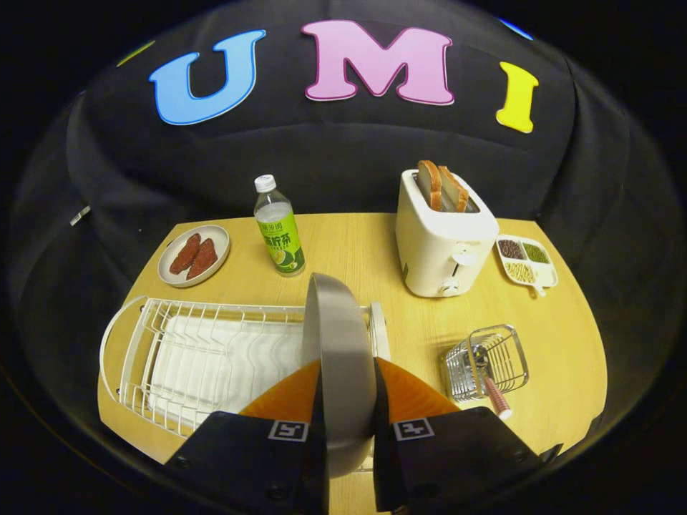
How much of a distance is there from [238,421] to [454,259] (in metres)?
0.296

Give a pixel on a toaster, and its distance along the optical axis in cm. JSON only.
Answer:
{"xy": [444, 239], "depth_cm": 27.4}

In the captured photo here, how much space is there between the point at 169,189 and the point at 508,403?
946 millimetres

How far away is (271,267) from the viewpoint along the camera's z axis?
0.445m

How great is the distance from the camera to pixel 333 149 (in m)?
0.487

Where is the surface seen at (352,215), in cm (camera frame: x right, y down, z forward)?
(2.2, -11.9, 57.2)

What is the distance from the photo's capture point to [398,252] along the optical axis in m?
0.468

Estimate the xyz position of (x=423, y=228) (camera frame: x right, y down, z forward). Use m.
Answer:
(0.103, -0.044, 0.289)

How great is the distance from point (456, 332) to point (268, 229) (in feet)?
1.132

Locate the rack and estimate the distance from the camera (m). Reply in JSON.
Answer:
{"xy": [201, 357], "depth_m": 0.293}

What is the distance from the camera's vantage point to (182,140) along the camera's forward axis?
1.333ft

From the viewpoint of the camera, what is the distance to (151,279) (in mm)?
428

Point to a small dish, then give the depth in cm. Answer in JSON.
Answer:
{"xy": [195, 255], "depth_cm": 45.3}

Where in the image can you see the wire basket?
[487,361]

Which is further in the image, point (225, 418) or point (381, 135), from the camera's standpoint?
point (381, 135)

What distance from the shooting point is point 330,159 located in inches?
20.03

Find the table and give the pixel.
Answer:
(552,344)

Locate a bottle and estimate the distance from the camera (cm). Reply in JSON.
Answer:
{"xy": [278, 225], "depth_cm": 33.2}

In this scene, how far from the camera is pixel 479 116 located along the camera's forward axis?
0.408 metres

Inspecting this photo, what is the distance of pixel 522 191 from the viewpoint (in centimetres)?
59.2

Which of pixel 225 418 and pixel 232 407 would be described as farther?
pixel 232 407

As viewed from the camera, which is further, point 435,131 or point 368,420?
point 435,131

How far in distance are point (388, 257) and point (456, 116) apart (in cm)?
43.7
